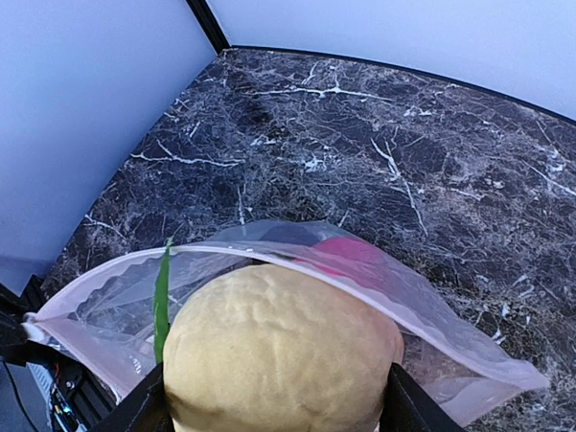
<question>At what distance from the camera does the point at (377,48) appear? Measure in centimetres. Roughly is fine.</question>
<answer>About 54 centimetres</answer>
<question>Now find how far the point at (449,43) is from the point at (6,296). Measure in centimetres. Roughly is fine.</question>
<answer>About 61 centimetres</answer>
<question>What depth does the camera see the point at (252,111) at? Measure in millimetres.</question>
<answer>About 570 millimetres</answer>
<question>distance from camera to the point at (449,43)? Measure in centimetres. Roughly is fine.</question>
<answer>About 44 centimetres</answer>
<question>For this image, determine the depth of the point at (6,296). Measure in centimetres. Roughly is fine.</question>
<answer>About 13 centimetres</answer>
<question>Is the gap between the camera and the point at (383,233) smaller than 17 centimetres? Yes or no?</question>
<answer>No</answer>
